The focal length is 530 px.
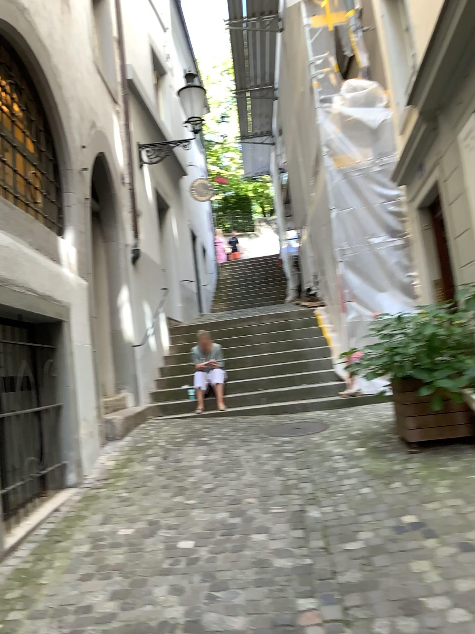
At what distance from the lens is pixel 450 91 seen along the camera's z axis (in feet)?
13.7

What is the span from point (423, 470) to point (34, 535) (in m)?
2.61

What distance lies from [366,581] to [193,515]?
1.38 meters

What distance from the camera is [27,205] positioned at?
430cm

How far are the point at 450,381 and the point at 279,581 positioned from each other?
2.16 m

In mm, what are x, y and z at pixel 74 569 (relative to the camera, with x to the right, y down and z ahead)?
(-888, 1375, 2857)

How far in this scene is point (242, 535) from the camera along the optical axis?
3057 millimetres

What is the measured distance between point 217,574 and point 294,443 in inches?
93.0

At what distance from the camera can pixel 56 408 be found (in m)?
4.52

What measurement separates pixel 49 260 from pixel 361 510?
3.20 meters

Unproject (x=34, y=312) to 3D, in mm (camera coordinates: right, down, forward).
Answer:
(-1574, -24, 4078)

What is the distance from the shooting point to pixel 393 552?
259 cm

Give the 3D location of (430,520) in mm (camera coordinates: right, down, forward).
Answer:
(1038, 1107, 2855)

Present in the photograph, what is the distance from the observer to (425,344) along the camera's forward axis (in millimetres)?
4023

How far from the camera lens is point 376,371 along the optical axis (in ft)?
13.3

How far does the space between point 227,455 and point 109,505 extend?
4.17 ft

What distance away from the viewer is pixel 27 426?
4.10 meters

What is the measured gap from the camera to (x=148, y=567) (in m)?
2.79
